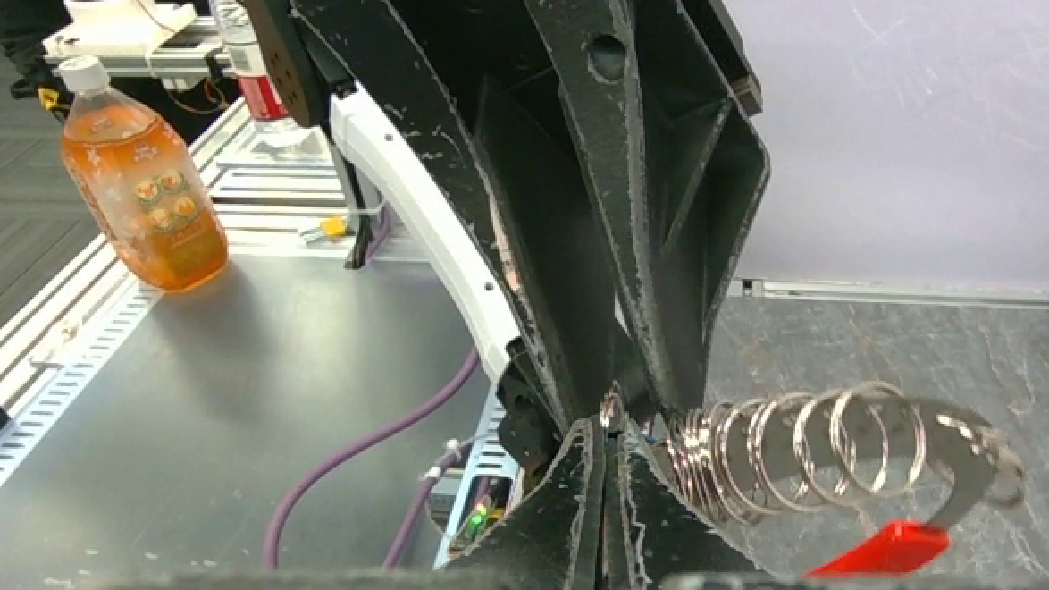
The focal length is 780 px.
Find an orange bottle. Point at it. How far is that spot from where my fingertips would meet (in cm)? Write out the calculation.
Where the fingertips would meet: pixel (606, 434), depth ~ 15.0 cm
Orange bottle: pixel (125, 156), depth ~ 61.9 cm
Forward = object depth - fingertip depth = 61.9 - 15.0 = 46.9 cm
Right of the fingertips ~ -39.3 cm
Down from the fingertips ~ -17.1 cm
Distance = sqrt(forward**2 + right**2 + down**2) = sqrt(46.9**2 + (-39.3)**2 + (-17.1)**2) = 63.5 cm
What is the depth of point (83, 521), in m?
0.530
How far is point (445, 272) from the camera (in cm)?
45.4
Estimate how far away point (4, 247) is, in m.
2.167
